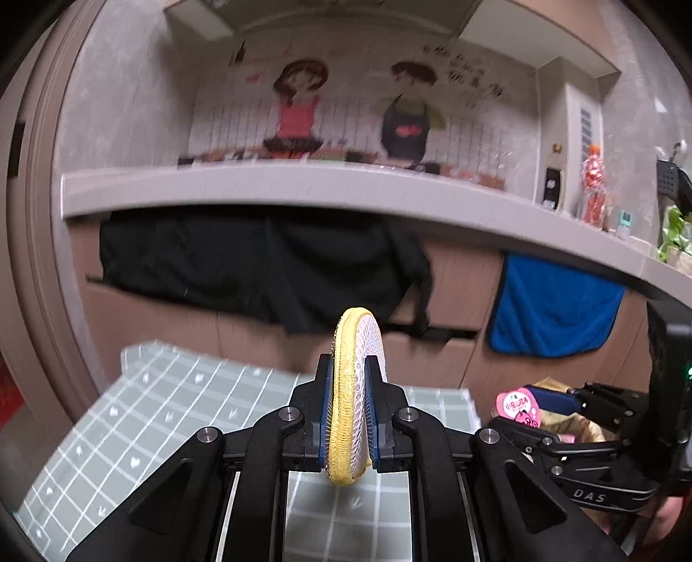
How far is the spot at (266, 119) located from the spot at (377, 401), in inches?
The distance is about 39.7in.
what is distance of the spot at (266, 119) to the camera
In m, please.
Close to 0.787m.
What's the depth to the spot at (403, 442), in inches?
Estimated at 2.8in.
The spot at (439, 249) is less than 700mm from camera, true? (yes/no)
Yes.
